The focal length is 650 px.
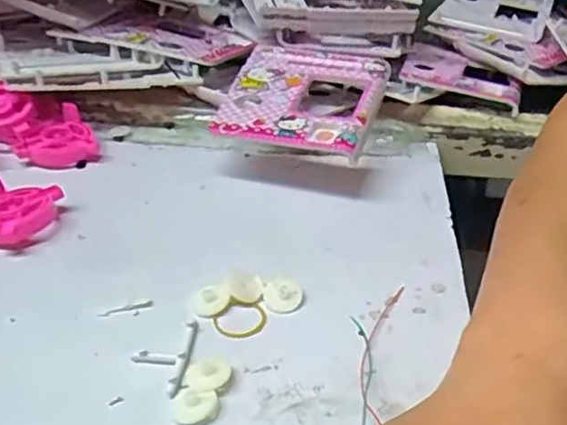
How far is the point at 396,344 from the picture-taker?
14.36 inches

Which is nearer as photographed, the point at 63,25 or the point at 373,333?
the point at 373,333

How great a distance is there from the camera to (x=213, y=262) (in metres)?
0.420

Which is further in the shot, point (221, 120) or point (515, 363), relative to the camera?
point (221, 120)

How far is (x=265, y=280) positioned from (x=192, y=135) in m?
0.192

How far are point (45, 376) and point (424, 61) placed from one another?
0.437 m

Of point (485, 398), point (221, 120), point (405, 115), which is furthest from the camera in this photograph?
point (405, 115)

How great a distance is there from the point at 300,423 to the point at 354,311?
0.084 meters

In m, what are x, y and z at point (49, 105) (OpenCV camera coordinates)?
(-0.174, -0.081, 0.533)

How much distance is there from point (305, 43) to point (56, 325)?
1.057ft

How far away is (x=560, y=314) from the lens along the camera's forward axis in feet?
0.775

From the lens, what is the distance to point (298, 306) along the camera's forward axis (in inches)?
15.42

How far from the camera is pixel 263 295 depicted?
0.398 m

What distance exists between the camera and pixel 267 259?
42.3 centimetres

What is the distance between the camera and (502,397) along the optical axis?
206mm

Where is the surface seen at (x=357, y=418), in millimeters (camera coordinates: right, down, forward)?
(39, 107, 329)

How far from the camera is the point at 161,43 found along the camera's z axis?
570mm

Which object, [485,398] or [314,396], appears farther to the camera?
[314,396]

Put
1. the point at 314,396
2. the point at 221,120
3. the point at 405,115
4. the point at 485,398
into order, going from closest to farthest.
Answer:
the point at 485,398 → the point at 314,396 → the point at 221,120 → the point at 405,115

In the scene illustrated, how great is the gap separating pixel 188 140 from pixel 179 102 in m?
0.035

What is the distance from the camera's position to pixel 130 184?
1.641 feet

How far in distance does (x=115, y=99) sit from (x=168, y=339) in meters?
0.261

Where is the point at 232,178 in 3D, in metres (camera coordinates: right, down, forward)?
(-0.036, -0.025, 0.505)
